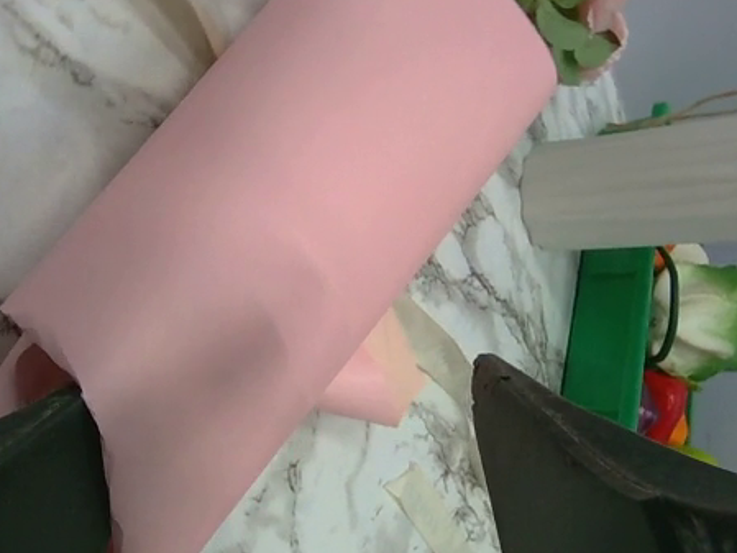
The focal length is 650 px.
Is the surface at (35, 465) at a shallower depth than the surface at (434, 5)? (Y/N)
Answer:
Y.
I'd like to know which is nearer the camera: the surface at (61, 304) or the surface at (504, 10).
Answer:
surface at (61, 304)
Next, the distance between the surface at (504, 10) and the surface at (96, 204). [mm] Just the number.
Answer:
173
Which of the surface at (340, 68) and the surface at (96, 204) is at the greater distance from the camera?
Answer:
surface at (340, 68)
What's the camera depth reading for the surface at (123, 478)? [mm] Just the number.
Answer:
136
